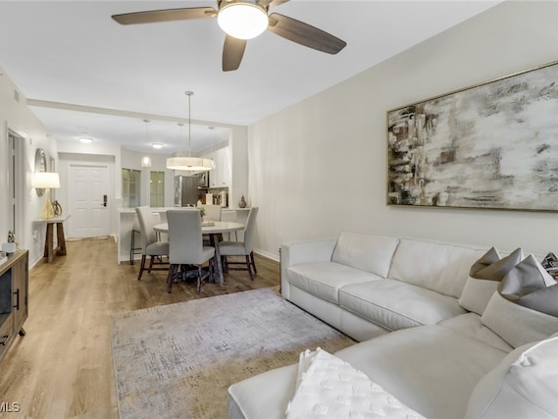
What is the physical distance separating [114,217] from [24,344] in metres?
5.94

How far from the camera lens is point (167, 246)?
148 inches

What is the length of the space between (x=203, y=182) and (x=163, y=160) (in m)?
2.15

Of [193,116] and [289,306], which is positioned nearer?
[289,306]

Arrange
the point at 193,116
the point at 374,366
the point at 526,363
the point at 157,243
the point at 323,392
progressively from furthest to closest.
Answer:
the point at 193,116
the point at 157,243
the point at 374,366
the point at 323,392
the point at 526,363

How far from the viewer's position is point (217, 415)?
1485mm

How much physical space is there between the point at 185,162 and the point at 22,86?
2.19 meters

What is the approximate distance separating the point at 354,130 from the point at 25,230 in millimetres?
4737

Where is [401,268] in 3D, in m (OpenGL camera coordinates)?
(1.01, -0.49, -2.47)

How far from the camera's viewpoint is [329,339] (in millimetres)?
2286

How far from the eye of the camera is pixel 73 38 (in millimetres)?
2502

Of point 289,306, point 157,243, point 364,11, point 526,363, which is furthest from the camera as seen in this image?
point 157,243

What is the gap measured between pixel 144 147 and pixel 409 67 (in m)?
6.79

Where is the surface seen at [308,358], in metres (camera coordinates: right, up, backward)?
(0.11, -0.58, -1.14)

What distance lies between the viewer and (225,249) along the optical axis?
387cm

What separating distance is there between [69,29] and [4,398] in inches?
106

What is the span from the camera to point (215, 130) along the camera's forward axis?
6.06 metres

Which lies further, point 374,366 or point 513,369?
point 374,366

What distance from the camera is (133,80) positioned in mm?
3421

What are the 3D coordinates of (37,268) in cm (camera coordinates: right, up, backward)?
(-367, -89, -426)

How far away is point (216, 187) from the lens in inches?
267

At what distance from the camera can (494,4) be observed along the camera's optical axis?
222 cm

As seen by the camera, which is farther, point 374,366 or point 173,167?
point 173,167
